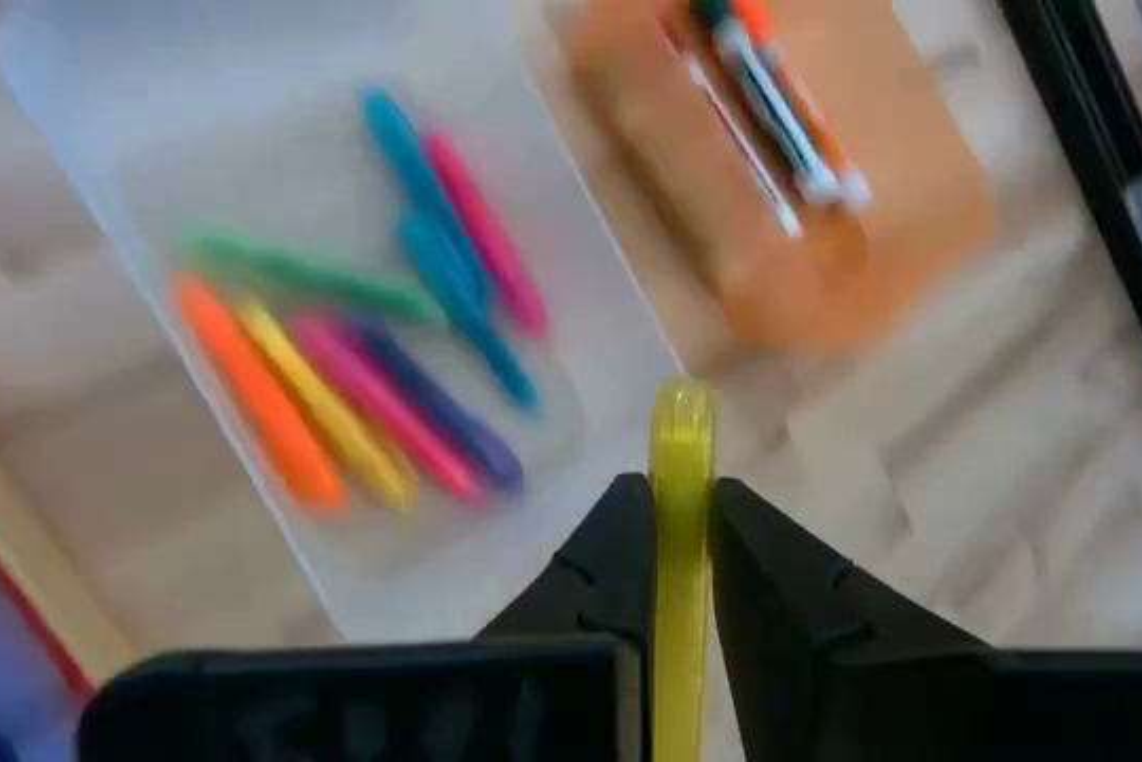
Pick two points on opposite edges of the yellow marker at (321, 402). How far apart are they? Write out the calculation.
Actual size ≈ 8.5 cm
Opposite edges: (237, 314), (413, 499)
Apparent size = √((413 − 237)² + (499 − 314)²) = 255 px
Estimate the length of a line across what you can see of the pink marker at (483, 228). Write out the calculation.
Actual size ≈ 8.7 cm
Opposite edges: (433, 134), (539, 332)
Apparent size = √((539 − 433)² + (332 − 134)²) = 225 px
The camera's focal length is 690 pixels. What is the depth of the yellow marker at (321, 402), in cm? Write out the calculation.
Depth = focal length × actual size ÷ apparent size = 690 × 8.5 ÷ 255 = 23.0 cm
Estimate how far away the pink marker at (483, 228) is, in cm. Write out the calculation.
Depth = focal length × actual size ÷ apparent size = 690 × 8.7 ÷ 225 = 26.7 cm
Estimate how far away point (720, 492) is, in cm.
10.1
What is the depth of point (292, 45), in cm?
24.7
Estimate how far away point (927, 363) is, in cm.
38.1
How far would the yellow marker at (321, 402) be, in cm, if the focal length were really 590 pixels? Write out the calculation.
Depth = focal length × actual size ÷ apparent size = 590 × 8.5 ÷ 255 = 19.7 cm
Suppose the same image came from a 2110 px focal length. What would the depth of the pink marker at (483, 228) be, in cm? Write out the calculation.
Depth = focal length × actual size ÷ apparent size = 2110 × 8.7 ÷ 225 = 81.6 cm
